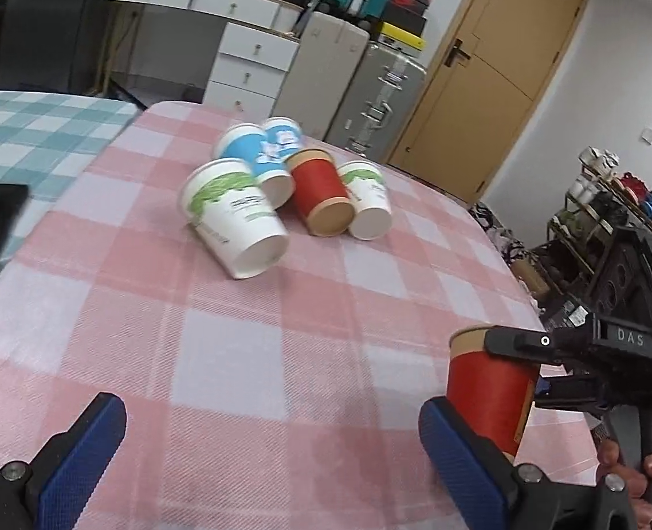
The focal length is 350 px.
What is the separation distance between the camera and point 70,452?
2.46 inches

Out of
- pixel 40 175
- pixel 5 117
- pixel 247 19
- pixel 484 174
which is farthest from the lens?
pixel 484 174

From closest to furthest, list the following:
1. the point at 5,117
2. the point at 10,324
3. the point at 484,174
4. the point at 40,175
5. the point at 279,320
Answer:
the point at 10,324 → the point at 279,320 → the point at 40,175 → the point at 5,117 → the point at 484,174

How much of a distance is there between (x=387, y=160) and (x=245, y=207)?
242.6 centimetres

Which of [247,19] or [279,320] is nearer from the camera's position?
[279,320]

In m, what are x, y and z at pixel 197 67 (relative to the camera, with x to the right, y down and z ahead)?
(-0.725, -1.223, 1.807)

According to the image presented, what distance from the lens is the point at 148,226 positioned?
28.3 centimetres

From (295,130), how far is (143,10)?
1946 millimetres

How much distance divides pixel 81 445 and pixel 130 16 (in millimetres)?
2299

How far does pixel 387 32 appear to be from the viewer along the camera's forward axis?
5.132ft

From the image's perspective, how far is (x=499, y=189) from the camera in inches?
108.61

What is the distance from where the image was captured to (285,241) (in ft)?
0.921

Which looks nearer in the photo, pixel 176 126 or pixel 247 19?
pixel 176 126

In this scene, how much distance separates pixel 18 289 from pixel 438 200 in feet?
2.393

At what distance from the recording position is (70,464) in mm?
60

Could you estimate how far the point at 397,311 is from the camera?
353 mm

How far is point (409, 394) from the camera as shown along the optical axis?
0.901ft

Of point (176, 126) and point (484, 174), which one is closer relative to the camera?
point (176, 126)

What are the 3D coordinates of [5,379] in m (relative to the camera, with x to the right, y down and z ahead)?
(-0.181, 0.062, 0.131)

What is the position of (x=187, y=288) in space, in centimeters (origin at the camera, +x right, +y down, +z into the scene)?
(-10.4, 1.7, 25.2)

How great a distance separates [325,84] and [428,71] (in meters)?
0.977

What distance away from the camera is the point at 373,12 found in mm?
1447

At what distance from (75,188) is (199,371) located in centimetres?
22.9
